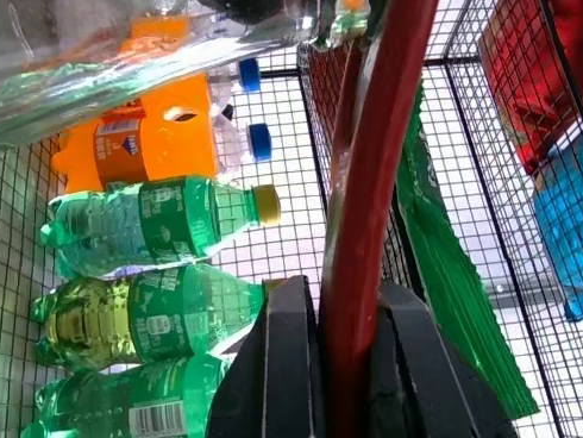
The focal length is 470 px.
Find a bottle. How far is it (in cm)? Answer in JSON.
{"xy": [177, 220], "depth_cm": 31.0}
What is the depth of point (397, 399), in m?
0.063
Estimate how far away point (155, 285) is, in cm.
28.4
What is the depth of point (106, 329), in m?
0.280
